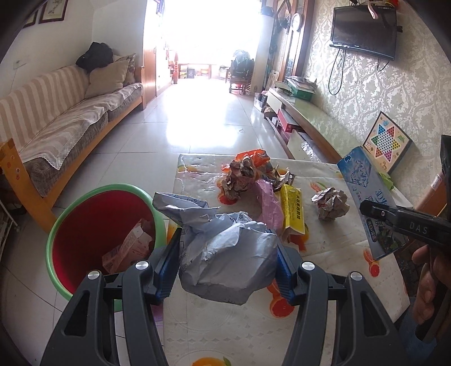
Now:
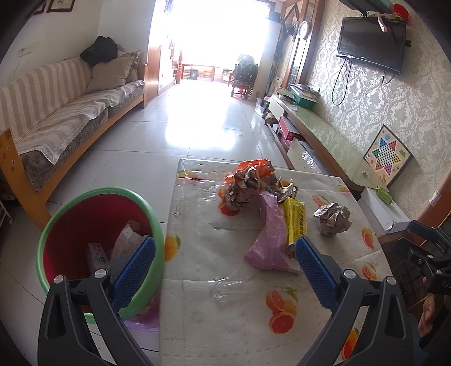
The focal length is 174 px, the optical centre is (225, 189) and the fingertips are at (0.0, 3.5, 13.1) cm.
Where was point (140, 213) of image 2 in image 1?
[144, 206]
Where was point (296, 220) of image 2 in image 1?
[293, 205]
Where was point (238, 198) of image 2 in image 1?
[235, 187]
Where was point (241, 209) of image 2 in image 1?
[239, 197]
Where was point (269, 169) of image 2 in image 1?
[264, 157]
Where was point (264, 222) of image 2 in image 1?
[261, 208]
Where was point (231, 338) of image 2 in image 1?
[232, 321]
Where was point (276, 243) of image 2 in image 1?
[273, 227]
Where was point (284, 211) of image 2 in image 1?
[281, 197]
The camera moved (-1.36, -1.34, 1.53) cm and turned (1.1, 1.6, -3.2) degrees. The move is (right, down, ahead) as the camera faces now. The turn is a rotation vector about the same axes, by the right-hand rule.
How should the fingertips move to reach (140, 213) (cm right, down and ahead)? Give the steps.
Match in image 1: (144, 206)
Lens distortion: small
With the camera's turn undone = (144, 206) rotated by (-1.1, -1.6, 3.2) degrees = (137, 205)
Parallax in y = 205 − 213 = -8 px, too small to triangulate
Depth ≈ 26.7 cm
Right of the camera ≈ -14.4 cm
Down from the camera ≈ 4.1 cm
From the fingertips = (right, down, depth) − fingertips = (-14.4, 4.1, 26.7) − (0.0, 3.5, 13.1) = (-14.4, 0.6, 13.6) cm
Would the fingertips close on that exact spot? no
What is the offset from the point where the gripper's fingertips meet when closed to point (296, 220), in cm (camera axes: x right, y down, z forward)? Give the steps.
Match in image 1: (293, 205)
Lens distortion: small
With the camera's turn undone = (293, 205) rotated by (-1.1, -1.6, 3.2) degrees = (287, 212)
Parallax in x = 287 − 296 = -9 px, too small to triangulate
Depth ≈ 28.4 cm
Right of the camera ≈ 12.5 cm
Down from the camera ≈ 5.4 cm
From the fingertips = (right, down, depth) − fingertips = (12.5, 5.4, 28.4) − (0.0, 3.5, 13.1) = (12.5, 1.9, 15.3) cm
Would the fingertips close on that exact spot? no
